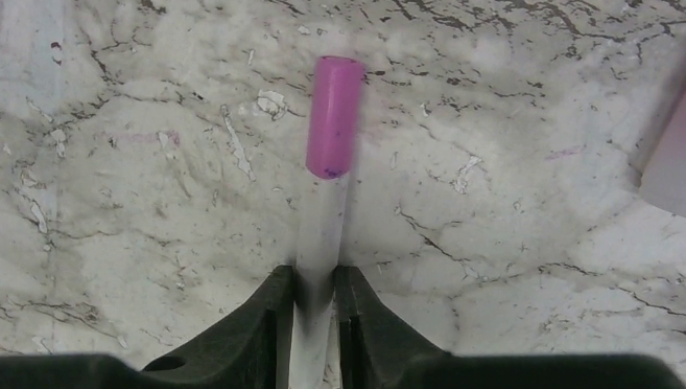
what depth is the marker at x=320, y=226 at
13.6 centimetres
what depth is the marble worktop at x=100, y=175 at
14.1 centimetres
what depth is the spot at pixel x=162, y=275 at
15.5 centimetres
what depth is the spot at pixel x=493, y=55 at
11.8 centimetres
what depth is the spot at pixel x=268, y=324 at
9.6 centimetres
what depth is the spot at pixel x=240, y=207 at
14.2 centimetres
